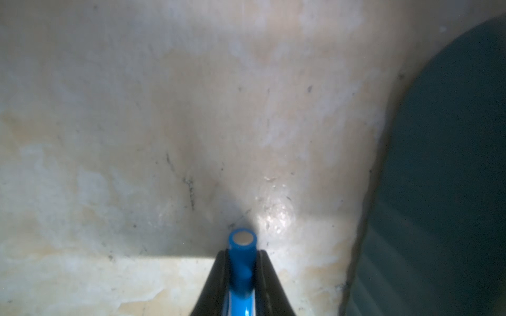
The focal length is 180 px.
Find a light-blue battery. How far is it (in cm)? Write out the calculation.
Position in the image: (241, 238)
Endpoints: (230, 272), (253, 272)
Size in pixels = 253 - 230 = 23 px
Actual size: about 1.1 cm
Depth = focal length * actual size / size in pixels = 180 * 1.1 / 23 = 8.6 cm
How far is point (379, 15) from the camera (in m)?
0.074
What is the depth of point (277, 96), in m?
0.079
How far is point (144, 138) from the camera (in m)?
0.078
